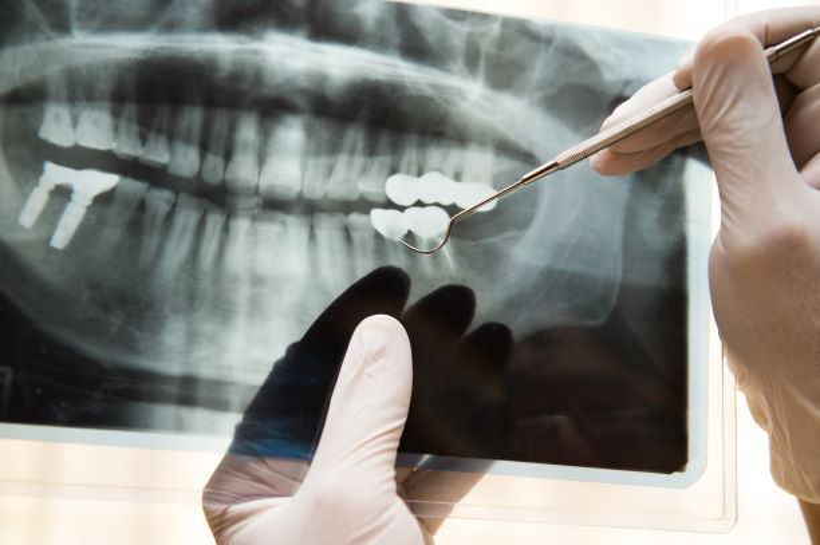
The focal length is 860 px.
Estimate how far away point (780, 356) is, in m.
0.263
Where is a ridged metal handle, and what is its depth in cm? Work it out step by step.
Pixel: (622, 130)
Edge pixels: (555, 162), (692, 94)
Apparent size = sqrt((692 - 555)^2 + (162 - 94)^2) = 153 px
Physical size ≈ 4.8 cm
Distance = focal length * physical size / apparent size = 860 * 4.8 / 153 = 27.0 cm
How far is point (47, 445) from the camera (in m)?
0.302
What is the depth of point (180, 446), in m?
0.304
